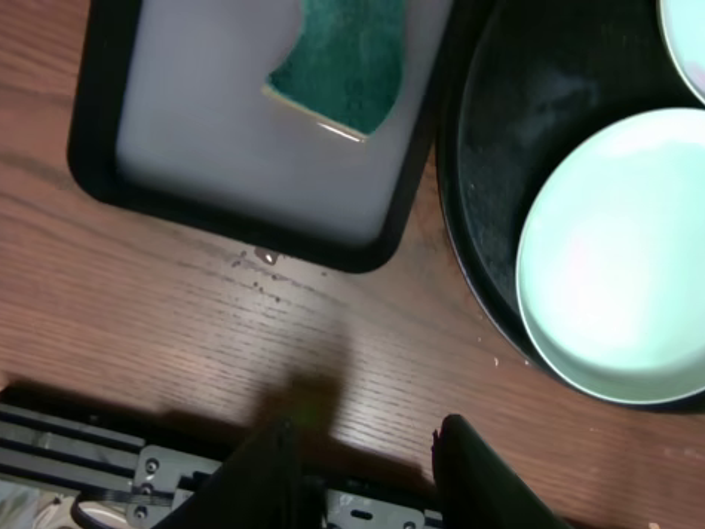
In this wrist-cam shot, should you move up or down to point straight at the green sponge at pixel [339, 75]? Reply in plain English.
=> Up, as the camera sees it.
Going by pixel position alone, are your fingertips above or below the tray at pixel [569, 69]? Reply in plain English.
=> In the image, the fingertips are below the tray at pixel [569, 69].
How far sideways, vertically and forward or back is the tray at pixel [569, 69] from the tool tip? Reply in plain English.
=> 12.1 centimeters right, 5.3 centimeters up and 24.0 centimeters forward from the fingertips.
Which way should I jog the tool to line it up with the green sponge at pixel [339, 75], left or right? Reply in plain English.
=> Going by the photo, left.
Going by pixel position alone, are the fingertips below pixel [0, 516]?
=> No.
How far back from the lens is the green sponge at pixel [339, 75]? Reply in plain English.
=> Somewhere near 25.7 centimeters.
